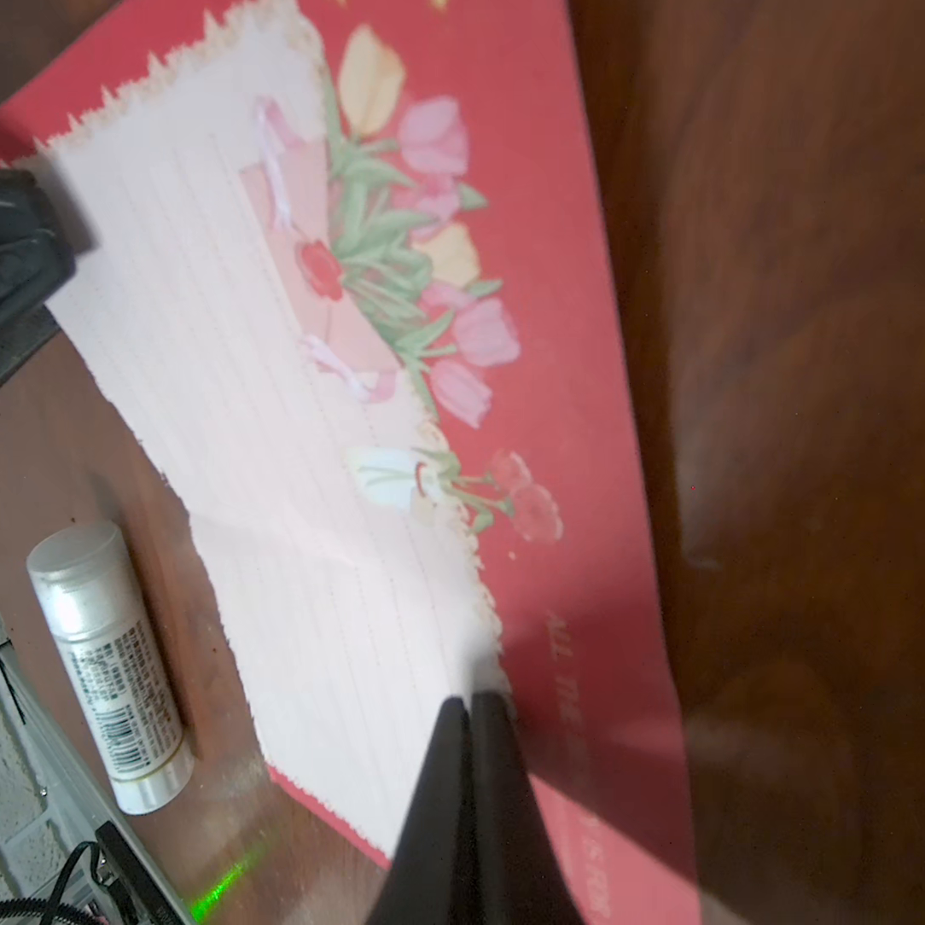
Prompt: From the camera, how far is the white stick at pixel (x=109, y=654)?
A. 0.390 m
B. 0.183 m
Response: B

